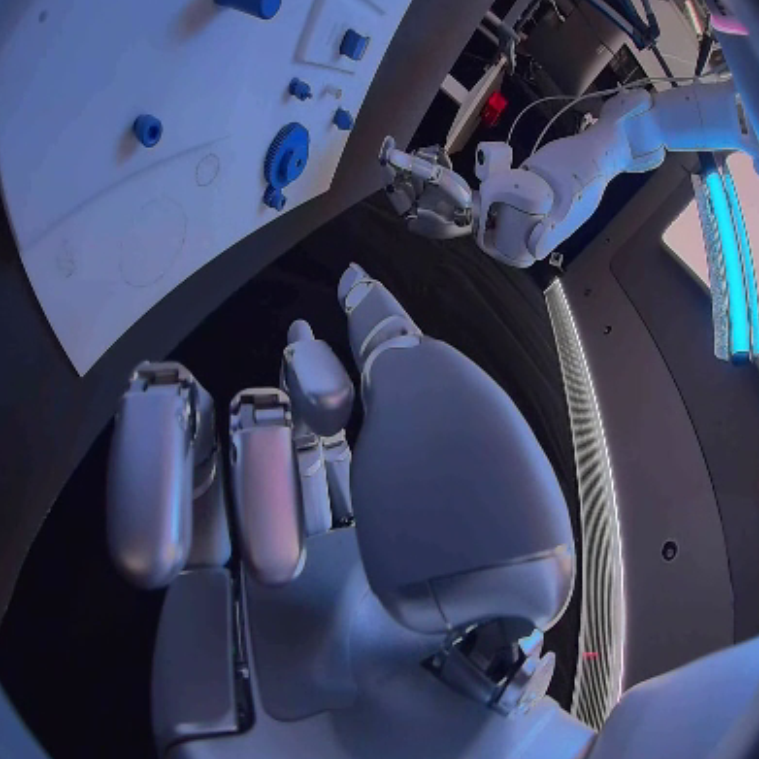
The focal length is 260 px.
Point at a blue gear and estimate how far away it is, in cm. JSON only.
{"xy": [288, 154], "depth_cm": 21.8}
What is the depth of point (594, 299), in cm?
189.2
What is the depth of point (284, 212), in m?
0.32
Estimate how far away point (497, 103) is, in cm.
134.3
